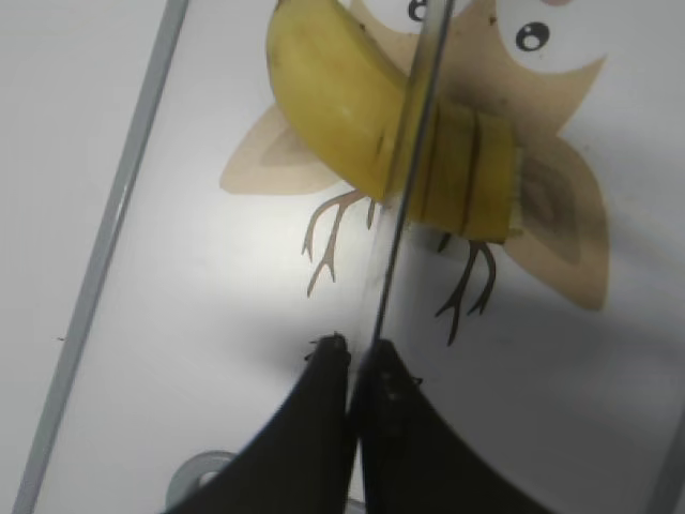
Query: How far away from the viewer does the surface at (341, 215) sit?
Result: 18 centimeters
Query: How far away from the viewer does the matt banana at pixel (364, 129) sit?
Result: 15 centimeters
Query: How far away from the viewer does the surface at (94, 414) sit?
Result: 19 centimeters
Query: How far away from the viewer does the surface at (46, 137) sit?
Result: 19 centimeters
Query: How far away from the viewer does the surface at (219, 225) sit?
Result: 18 centimeters
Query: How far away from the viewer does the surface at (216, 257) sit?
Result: 18 centimeters
